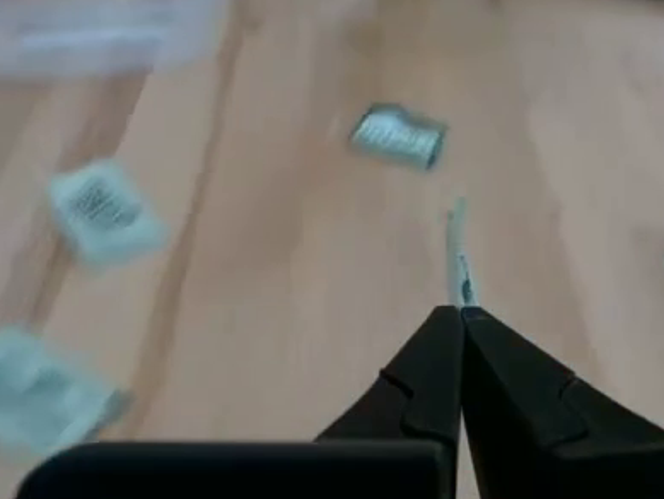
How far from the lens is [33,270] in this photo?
0.24 m

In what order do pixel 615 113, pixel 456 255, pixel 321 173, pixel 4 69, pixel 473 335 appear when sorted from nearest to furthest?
pixel 473 335 < pixel 456 255 < pixel 321 173 < pixel 4 69 < pixel 615 113

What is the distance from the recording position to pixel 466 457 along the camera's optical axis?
20.8 cm

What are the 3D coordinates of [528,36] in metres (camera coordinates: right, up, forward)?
(0.150, 0.162, 0.400)

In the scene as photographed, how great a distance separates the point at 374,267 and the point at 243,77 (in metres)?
0.15

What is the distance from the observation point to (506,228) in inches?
11.05

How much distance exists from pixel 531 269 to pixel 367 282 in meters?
0.08

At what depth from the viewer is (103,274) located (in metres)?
0.24

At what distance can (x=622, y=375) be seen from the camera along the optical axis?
9.20 inches

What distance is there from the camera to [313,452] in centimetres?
3.6

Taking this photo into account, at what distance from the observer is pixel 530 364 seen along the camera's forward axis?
75mm

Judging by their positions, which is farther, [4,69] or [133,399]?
[4,69]

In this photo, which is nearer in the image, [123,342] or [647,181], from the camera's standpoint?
[123,342]

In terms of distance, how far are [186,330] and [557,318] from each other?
16.4cm

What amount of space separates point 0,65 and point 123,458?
0.35 meters

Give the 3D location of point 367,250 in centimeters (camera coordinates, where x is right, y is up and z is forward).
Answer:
(1.8, 0.0, 26.5)

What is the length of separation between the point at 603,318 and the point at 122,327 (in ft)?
0.70

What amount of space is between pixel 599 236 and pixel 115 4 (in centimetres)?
33.0

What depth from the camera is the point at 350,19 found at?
1.265ft

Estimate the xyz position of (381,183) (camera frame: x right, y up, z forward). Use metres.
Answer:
(0.027, 0.035, 0.292)

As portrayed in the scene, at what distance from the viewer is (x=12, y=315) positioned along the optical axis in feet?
0.76

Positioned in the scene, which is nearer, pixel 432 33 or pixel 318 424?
pixel 318 424

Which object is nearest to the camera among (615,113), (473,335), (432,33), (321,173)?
(473,335)
